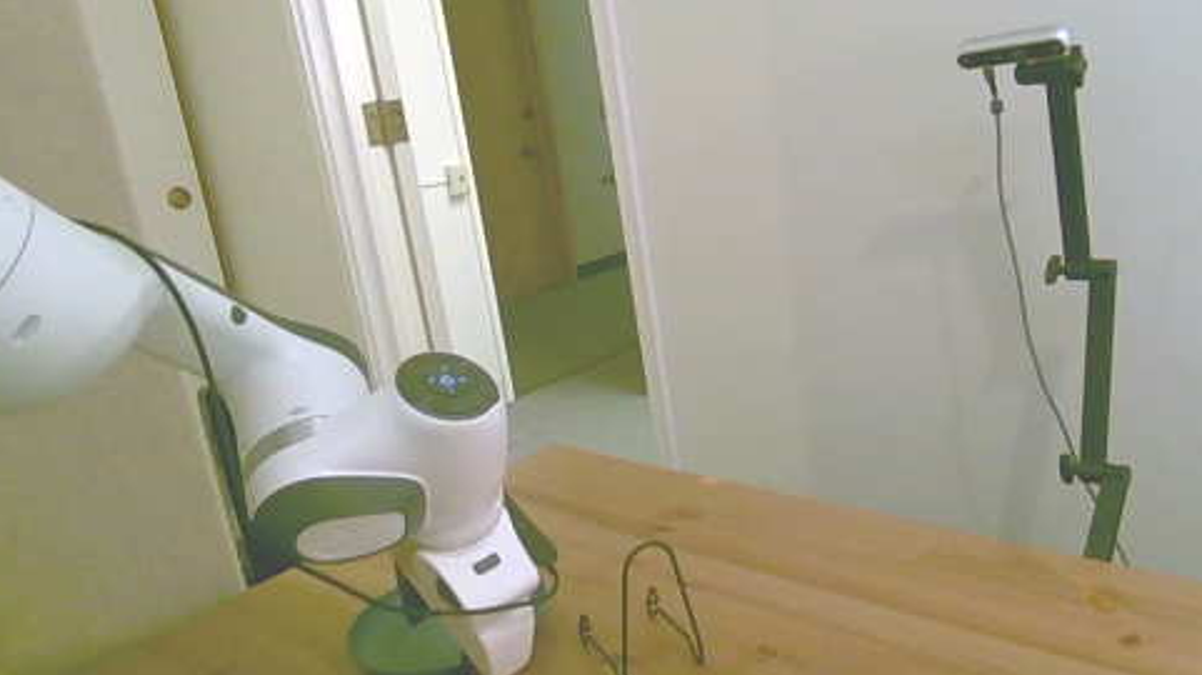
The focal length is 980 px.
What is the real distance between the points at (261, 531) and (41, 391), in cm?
18.2
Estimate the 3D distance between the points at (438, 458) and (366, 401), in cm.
6.2
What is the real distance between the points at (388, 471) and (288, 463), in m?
0.06
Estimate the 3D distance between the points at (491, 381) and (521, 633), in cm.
20.7
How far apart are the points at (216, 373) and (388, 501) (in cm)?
15.6
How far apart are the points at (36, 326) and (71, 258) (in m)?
0.04
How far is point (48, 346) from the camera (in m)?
0.47
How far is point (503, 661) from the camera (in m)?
0.75
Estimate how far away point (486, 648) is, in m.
0.73
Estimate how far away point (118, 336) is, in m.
0.51
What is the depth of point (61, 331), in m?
0.48
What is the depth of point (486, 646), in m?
0.73
